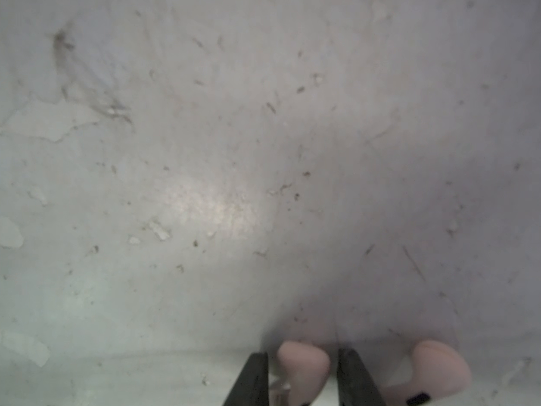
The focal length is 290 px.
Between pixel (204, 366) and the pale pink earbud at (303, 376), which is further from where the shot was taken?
pixel (204, 366)
